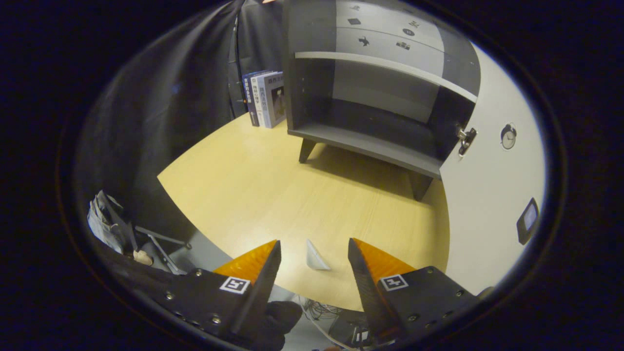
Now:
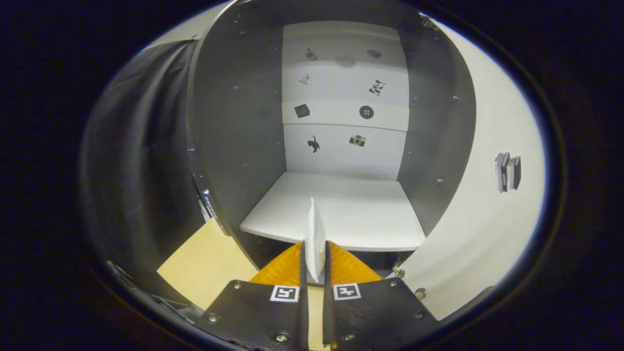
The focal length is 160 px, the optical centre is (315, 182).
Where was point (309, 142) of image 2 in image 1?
[360, 39]
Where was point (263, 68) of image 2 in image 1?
out of view
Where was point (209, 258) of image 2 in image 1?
[227, 149]
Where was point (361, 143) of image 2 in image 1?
[407, 48]
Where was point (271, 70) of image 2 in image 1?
out of view
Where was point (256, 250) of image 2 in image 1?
[295, 100]
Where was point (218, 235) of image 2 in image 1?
[243, 130]
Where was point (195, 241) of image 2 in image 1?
[216, 137]
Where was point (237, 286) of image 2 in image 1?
on the gripper
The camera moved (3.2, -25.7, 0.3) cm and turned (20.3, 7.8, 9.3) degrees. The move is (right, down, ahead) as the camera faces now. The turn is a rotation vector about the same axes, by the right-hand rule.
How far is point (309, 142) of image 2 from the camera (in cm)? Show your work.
Match in image 1: (360, 39)
Lens distortion: too large to triangulate
Depth by eye ≈ 43.6 cm
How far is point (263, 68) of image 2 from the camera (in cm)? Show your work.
Match in image 1: out of view, so can't triangulate
Depth by eye ≈ 25.8 cm
